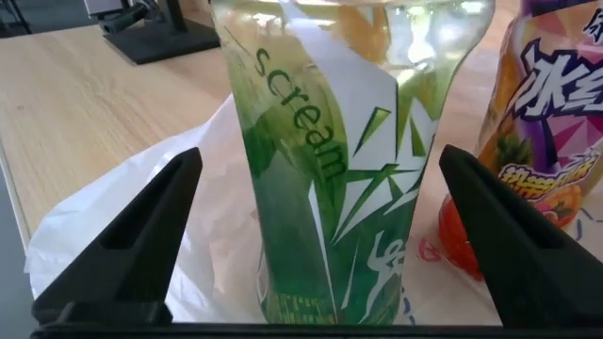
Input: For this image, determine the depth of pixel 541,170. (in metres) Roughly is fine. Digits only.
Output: 0.14
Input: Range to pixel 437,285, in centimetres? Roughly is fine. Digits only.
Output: 18
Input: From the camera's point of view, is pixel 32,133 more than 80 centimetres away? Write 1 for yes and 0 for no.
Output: 0
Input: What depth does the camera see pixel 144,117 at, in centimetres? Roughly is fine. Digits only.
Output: 38
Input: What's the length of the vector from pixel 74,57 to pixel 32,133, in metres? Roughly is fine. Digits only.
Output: 0.30
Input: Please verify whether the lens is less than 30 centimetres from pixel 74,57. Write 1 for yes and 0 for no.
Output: 0
